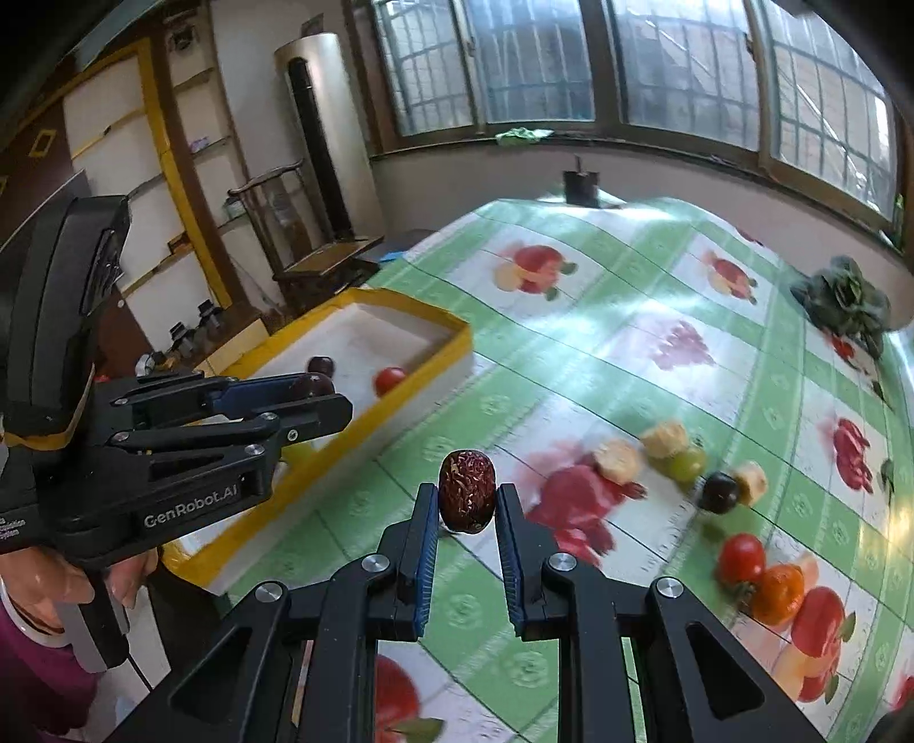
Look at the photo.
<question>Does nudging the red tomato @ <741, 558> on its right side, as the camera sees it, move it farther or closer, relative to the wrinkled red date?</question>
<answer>Closer</answer>
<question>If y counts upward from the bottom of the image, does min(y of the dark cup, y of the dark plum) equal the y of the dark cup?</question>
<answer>No</answer>
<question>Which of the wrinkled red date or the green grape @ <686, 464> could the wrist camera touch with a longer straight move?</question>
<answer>The green grape</answer>
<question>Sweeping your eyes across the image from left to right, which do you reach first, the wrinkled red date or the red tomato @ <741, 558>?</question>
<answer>The wrinkled red date</answer>
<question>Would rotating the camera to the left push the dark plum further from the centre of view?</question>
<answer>Yes</answer>
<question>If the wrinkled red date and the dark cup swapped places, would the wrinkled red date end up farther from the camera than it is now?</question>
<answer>Yes</answer>
